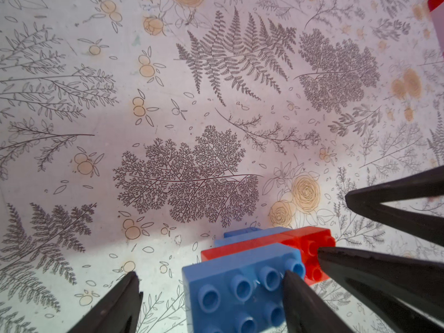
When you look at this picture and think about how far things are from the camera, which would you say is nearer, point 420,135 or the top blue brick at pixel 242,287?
top blue brick at pixel 242,287

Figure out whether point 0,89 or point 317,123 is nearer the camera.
point 0,89

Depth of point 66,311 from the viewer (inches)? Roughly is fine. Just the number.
5

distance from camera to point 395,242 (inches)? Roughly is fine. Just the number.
10

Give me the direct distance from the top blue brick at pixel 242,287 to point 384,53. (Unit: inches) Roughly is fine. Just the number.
15

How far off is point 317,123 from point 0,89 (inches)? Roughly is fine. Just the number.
12

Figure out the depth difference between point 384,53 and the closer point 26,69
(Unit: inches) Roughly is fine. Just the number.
6

